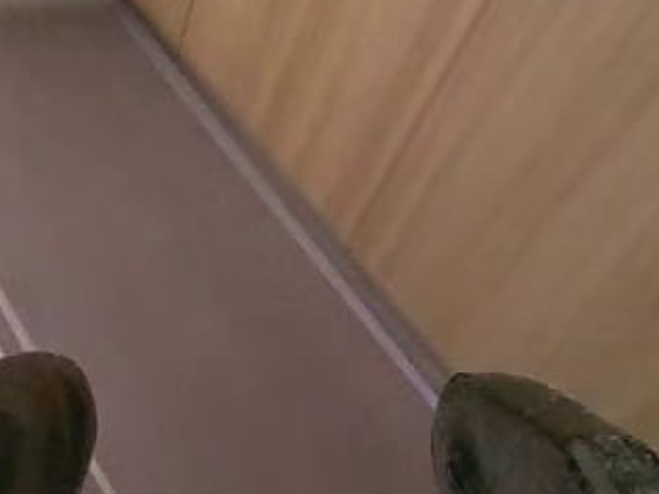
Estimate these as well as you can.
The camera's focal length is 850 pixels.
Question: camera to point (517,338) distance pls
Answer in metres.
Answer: Roughly 1.028 m

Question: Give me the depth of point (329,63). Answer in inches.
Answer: Roughly 45.2 in

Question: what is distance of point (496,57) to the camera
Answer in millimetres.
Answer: Roughly 948 mm

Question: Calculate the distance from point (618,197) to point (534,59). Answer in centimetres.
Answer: Roughly 16.2 cm

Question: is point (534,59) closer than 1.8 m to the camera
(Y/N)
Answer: Y

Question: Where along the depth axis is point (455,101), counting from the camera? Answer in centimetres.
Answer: Roughly 100.6 cm

